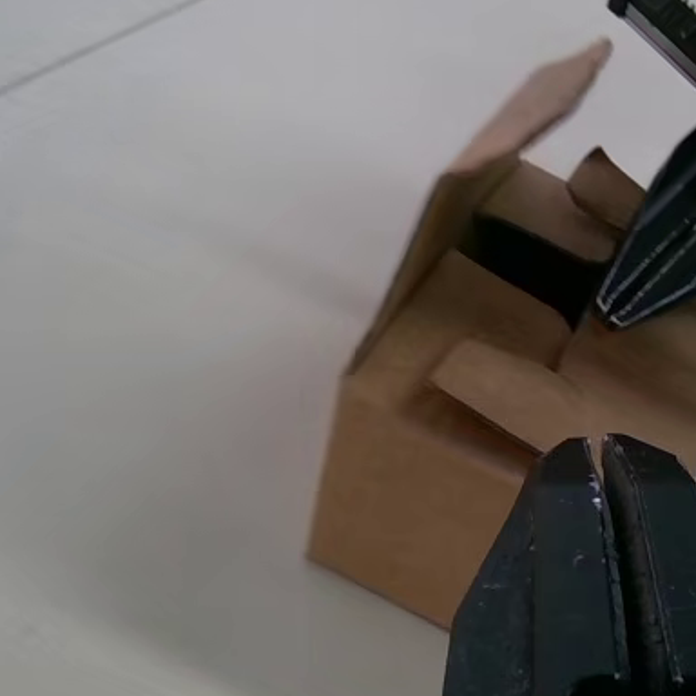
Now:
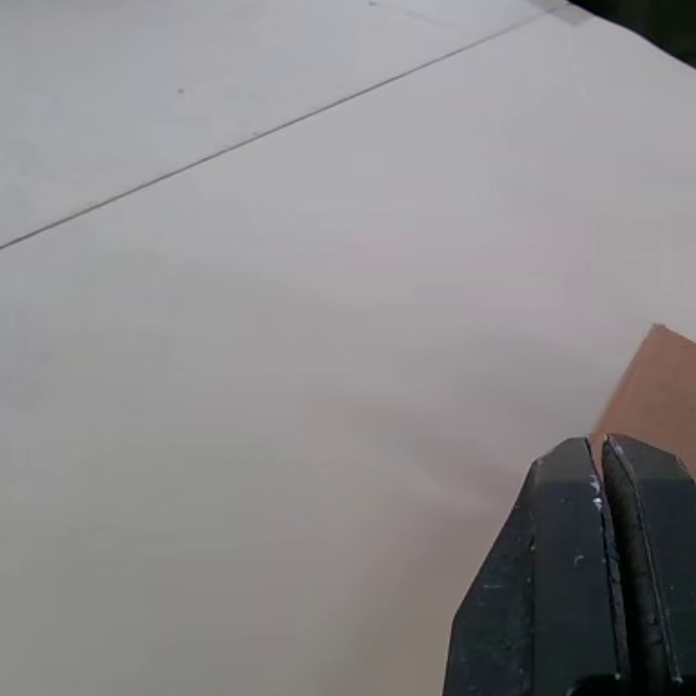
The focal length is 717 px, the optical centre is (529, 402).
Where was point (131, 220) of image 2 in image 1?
[36, 105]
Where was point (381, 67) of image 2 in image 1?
out of view
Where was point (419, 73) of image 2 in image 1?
out of view
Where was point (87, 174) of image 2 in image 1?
out of view
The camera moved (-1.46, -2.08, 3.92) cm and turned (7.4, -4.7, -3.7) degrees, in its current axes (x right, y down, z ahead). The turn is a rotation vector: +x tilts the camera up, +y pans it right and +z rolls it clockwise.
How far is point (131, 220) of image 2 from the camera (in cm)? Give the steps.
Same point in image 1: (36, 105)
Lens distortion: too large to triangulate
Depth ≈ 23.4 cm
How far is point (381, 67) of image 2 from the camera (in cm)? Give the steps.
Same point in image 1: out of view, so can't triangulate
Depth ≈ 38.5 cm
